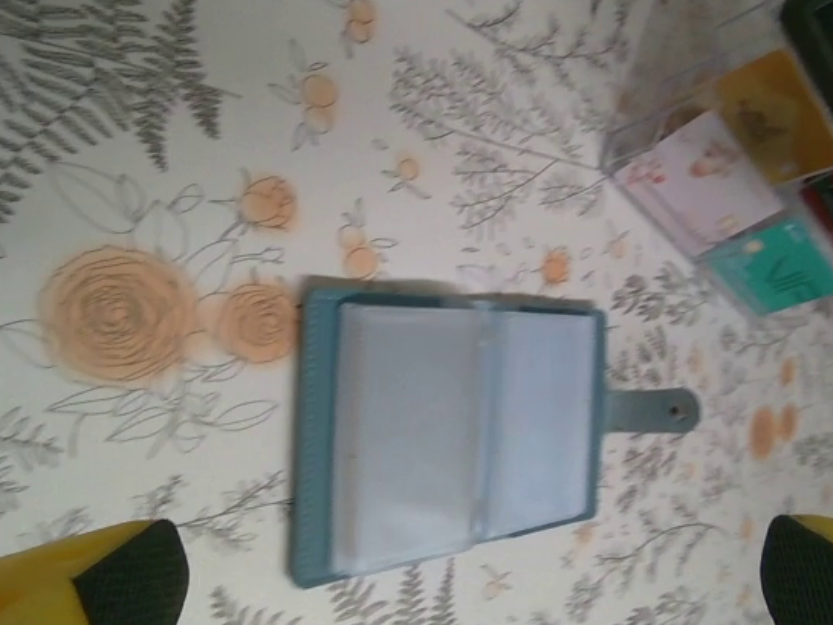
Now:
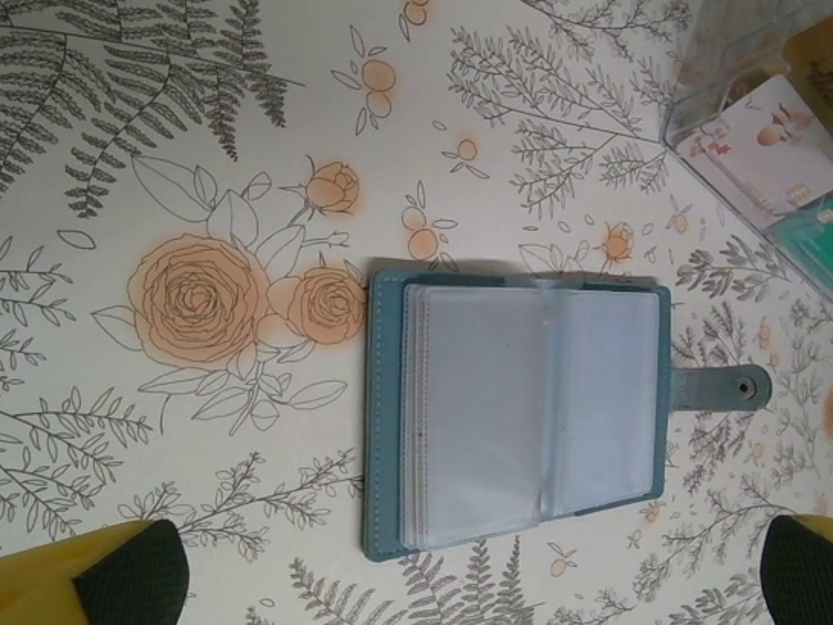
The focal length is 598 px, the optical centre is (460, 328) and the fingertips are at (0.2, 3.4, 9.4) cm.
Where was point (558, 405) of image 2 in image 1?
[494, 427]
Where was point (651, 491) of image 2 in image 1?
[585, 511]
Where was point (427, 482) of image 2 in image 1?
[358, 505]
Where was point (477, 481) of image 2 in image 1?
[411, 504]
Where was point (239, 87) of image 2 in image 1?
[170, 96]
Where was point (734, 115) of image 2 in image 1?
[669, 147]
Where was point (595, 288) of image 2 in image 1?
[533, 310]
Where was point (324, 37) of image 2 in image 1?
[263, 49]
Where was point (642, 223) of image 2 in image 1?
[581, 248]
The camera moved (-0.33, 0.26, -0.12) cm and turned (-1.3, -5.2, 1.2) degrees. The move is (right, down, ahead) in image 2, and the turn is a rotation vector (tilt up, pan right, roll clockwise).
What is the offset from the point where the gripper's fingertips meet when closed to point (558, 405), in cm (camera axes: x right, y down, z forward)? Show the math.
Match in image 1: (494, 427)
Lens distortion: small
Corrected for the turn = (494, 427) rotated by (1.3, 5.2, -1.2) degrees = (551, 413)
Parallax in y = 413 - 405 = 8 px, too small to triangulate
Depth by eye ≈ 24.6 cm
Right of the camera = (x - centre x) × depth / focal length = (558 - 460) × 24.6 / 598 = 4.0 cm
Down from the camera = (y - centre y) × depth / focal length = (405 - 328) × 24.6 / 598 = 3.2 cm
From the fingertips = (right, down, depth) - fingertips = (4.0, 3.2, 24.6) - (0.2, 3.4, 9.4) = (3.8, -0.2, 15.2) cm
If I closed now, would that point be between the fingertips? no
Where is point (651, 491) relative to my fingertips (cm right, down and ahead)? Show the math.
Match in image 1: (585, 511)
Lens distortion: small
Corrected for the turn = (585, 511) rotated by (1.3, 5.2, -1.2) degrees = (646, 497)
Parallax in y = 497 - 491 = 6 px, too small to triangulate
Depth by eye ≈ 28.3 cm
Right of the camera = (x - centre x) × depth / focal length = (651 - 460) × 28.3 / 598 = 9.0 cm
Down from the camera = (y - centre y) × depth / focal length = (491 - 328) × 28.3 / 598 = 7.7 cm
From the fingertips = (right, down, depth) - fingertips = (9.0, 7.7, 28.3) - (0.2, 3.4, 9.4) = (8.8, 4.3, 18.9) cm
If I closed now, would that point be between the fingertips? no
